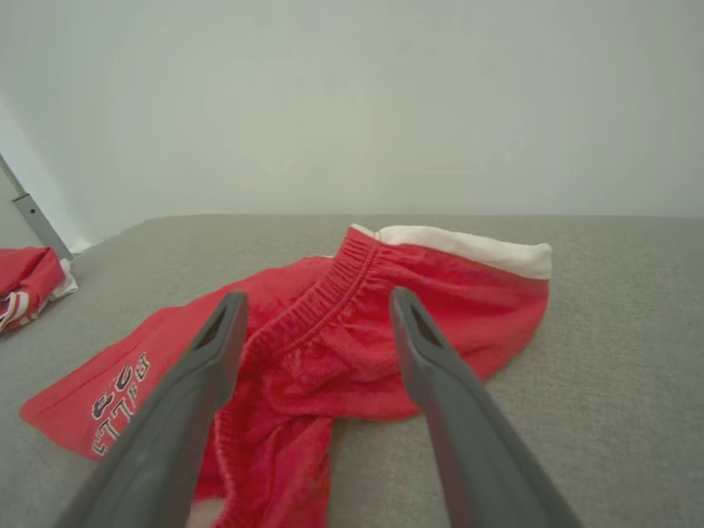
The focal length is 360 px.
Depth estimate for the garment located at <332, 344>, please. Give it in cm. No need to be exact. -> 18 centimeters
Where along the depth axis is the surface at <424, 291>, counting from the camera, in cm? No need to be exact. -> 19 centimeters
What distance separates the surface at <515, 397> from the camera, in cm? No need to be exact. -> 19 centimeters
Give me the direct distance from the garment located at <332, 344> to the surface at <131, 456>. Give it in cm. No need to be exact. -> 12 centimeters
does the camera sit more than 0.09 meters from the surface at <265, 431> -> Yes
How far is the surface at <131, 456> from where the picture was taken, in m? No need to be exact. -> 0.06 meters
